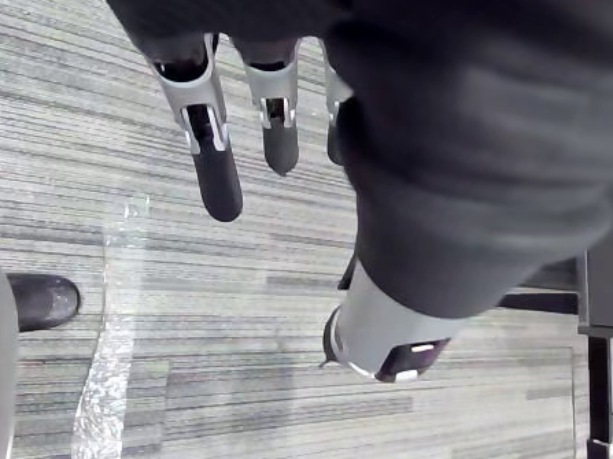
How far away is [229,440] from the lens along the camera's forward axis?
607mm

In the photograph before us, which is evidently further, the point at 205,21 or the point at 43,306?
the point at 43,306

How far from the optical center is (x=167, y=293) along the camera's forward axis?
1.920ft

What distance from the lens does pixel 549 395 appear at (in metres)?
0.940

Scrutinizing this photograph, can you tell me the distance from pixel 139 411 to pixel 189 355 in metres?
0.089

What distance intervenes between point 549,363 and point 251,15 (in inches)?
43.64

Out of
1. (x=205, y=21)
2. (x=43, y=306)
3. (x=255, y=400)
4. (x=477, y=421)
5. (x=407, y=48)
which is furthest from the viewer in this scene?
(x=477, y=421)

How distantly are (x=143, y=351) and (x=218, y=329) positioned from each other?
0.332 feet

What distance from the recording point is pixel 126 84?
1.896ft

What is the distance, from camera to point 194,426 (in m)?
0.588

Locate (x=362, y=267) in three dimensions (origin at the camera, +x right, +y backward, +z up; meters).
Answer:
(0.011, -0.082, -0.008)

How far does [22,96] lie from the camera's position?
52.4 centimetres

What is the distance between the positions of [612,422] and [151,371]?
104.1 cm

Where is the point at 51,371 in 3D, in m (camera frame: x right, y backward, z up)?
(-0.307, -0.522, -0.172)

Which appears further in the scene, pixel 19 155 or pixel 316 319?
pixel 316 319

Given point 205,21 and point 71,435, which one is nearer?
point 205,21

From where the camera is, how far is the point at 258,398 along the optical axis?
0.631 meters

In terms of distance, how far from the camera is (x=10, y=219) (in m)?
0.512

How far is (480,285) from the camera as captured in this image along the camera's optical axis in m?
0.074

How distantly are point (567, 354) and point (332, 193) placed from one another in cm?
74.8

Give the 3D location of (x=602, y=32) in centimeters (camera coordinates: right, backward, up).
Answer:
(3.3, -4.3, 2.2)

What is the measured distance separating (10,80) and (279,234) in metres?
0.397

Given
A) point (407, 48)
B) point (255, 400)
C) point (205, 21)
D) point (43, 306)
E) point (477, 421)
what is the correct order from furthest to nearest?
point (477, 421) → point (255, 400) → point (43, 306) → point (205, 21) → point (407, 48)
